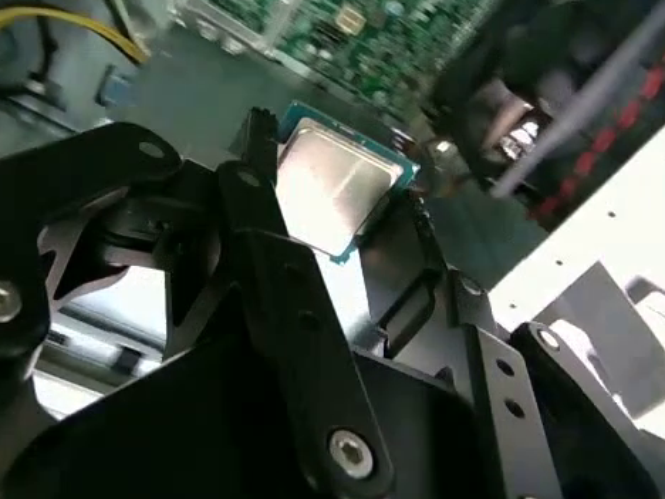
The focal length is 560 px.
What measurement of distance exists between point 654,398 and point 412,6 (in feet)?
0.742

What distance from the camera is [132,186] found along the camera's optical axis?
0.094 metres

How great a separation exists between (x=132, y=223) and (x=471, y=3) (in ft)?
0.819

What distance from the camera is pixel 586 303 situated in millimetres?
352

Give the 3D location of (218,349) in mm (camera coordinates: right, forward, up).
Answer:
(-16, 78, -14)

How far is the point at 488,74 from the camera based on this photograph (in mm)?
241

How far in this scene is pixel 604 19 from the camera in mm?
192

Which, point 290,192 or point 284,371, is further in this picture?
point 290,192

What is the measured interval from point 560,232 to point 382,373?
11.7cm

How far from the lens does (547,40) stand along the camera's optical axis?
0.201 metres

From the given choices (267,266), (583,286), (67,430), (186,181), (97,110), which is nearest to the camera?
(67,430)

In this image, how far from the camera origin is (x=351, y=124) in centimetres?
30.5

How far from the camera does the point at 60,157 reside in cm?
8.9

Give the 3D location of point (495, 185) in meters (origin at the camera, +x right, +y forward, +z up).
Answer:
(0.054, 0.190, 0.021)

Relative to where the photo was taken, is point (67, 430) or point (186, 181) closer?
point (67, 430)

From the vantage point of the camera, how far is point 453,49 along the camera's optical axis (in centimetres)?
30.3

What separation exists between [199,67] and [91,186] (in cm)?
16.9

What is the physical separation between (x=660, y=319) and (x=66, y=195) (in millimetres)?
463

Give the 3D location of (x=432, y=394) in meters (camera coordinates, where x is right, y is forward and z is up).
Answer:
(0.015, 0.090, -0.022)

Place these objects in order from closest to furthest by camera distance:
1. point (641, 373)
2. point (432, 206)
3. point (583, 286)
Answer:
point (432, 206)
point (641, 373)
point (583, 286)

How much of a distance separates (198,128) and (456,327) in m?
0.126

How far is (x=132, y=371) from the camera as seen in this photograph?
0.215m

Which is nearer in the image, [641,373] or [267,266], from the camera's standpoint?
[267,266]
